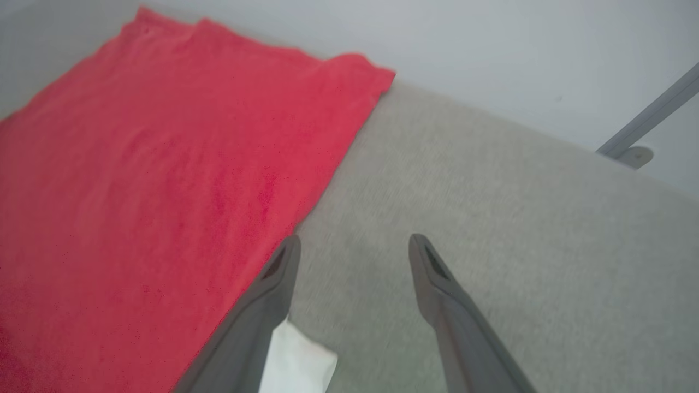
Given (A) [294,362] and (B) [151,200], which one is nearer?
(A) [294,362]

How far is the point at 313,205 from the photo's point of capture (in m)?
0.222

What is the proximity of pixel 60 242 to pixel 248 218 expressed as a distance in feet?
0.506

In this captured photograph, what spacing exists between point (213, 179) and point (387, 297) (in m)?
0.172

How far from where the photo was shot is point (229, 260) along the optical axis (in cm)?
20.2

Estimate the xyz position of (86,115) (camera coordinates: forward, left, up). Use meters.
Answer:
(0.267, 0.269, 0.083)

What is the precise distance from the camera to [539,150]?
27.2cm

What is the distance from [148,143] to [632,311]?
434mm

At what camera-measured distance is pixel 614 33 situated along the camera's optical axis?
1.033 feet

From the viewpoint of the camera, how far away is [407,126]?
10.72 inches

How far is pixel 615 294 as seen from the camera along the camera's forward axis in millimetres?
205

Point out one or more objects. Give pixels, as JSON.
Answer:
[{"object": "grey metal bar", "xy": [649, 117]}]

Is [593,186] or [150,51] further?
[150,51]

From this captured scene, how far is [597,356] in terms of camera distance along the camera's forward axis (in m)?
0.183

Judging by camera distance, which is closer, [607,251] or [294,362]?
[294,362]

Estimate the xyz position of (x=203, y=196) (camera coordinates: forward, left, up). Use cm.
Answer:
(22.4, 12.0, -0.1)

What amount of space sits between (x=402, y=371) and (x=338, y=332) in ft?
0.159

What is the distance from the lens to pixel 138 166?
0.779 feet
